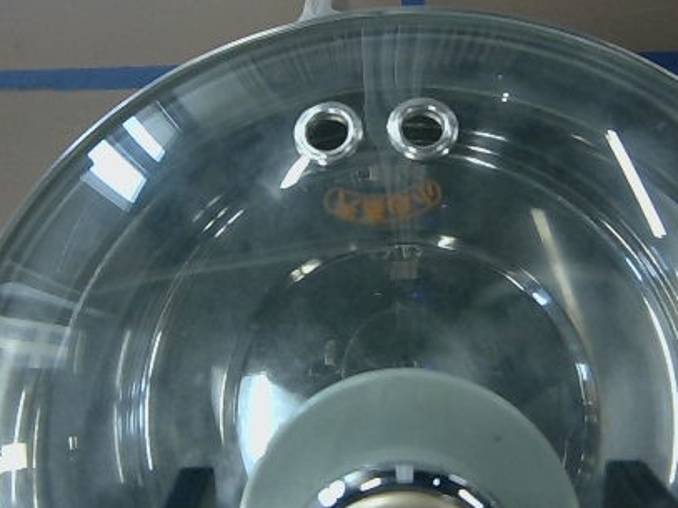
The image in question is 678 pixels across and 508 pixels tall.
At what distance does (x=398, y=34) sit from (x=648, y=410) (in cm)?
12.3

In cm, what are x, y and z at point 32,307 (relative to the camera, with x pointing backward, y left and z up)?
(-19.7, 7.7, -1.3)

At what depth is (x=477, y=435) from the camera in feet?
0.490

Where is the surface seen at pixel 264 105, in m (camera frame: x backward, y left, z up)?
(-0.200, 0.020, 0.039)

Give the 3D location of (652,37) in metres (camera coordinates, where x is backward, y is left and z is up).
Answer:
(-0.311, -0.130, 0.090)

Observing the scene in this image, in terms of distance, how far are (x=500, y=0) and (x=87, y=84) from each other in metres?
0.181

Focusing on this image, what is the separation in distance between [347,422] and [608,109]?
0.100 meters

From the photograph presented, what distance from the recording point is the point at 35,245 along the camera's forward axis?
0.639 ft

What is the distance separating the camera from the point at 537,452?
0.153m

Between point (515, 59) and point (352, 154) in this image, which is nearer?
point (515, 59)

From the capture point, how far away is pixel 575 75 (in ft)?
0.606

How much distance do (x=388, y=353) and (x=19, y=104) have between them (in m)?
0.214

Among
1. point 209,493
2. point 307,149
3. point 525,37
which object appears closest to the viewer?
point 209,493

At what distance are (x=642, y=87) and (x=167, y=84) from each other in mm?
116

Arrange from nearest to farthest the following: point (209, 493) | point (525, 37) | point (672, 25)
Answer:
point (209, 493), point (525, 37), point (672, 25)

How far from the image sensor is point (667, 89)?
17.8 cm

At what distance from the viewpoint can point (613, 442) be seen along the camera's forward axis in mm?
219

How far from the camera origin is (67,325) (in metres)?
0.203

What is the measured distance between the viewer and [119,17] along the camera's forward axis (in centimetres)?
33.2

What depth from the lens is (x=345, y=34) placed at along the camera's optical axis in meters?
0.189

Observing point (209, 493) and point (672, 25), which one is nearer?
point (209, 493)

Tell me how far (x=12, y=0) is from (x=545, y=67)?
0.255m

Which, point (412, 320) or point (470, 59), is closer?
point (470, 59)
